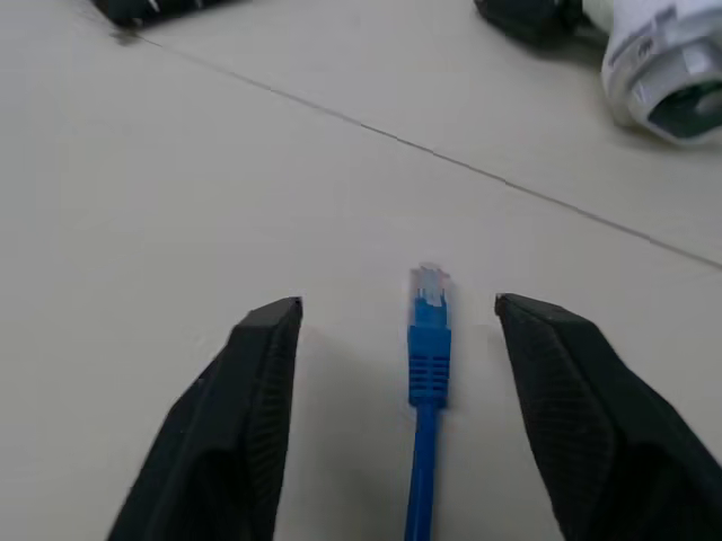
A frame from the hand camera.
Along the camera's viewing axis, point (x=526, y=328) is 8.7 cm out.
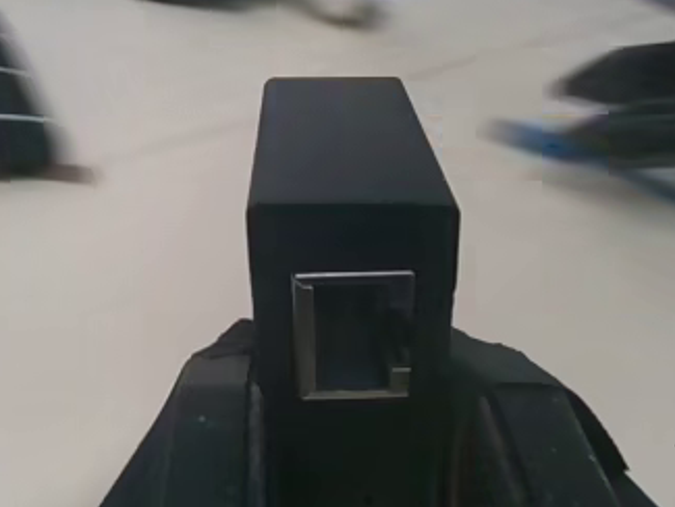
Along the camera's viewing axis, point (x=615, y=485) is 6.7 cm out.
